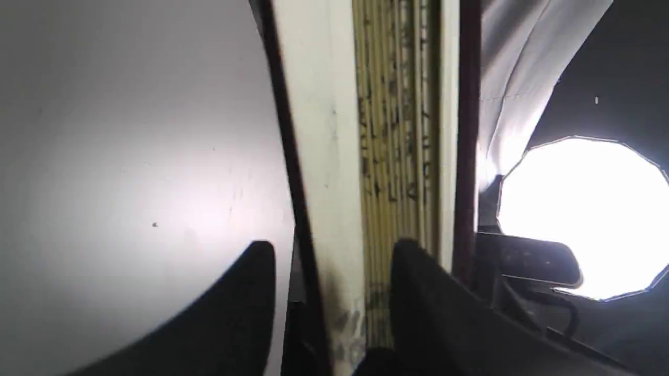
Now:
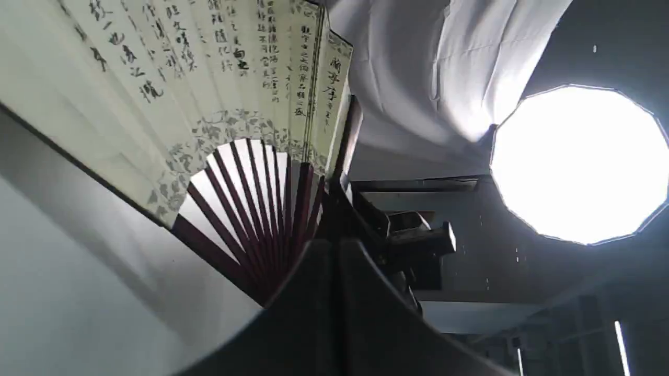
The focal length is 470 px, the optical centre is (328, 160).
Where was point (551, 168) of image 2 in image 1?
[559, 220]
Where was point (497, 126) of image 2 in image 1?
[503, 177]
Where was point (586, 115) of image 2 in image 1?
[591, 166]
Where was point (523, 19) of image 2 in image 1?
[526, 73]
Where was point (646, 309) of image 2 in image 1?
out of view
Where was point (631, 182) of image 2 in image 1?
[641, 235]
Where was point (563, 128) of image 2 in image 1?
[569, 179]
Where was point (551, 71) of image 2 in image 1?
[554, 122]
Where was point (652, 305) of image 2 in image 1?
out of view
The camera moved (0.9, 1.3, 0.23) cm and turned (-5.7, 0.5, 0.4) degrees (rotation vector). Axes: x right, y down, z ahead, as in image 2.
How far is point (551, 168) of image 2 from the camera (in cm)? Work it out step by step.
Match in image 1: (559, 220)
Lens distortion: small
Corrected for the turn = (559, 220) rotated by (5.7, -0.5, -0.4) degrees = (552, 171)
Shift in y = 171 - 168 = 3 px, too small to triangulate
Depth ≈ 283.1 cm
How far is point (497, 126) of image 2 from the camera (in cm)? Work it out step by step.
Match in image 1: (503, 177)
Lens distortion: small
Corrected for the turn = (503, 177) rotated by (5.7, -0.5, -0.4) degrees = (499, 129)
Shift in y = 129 - 126 = 3 px, too small to triangulate
Depth ≈ 284.3 cm
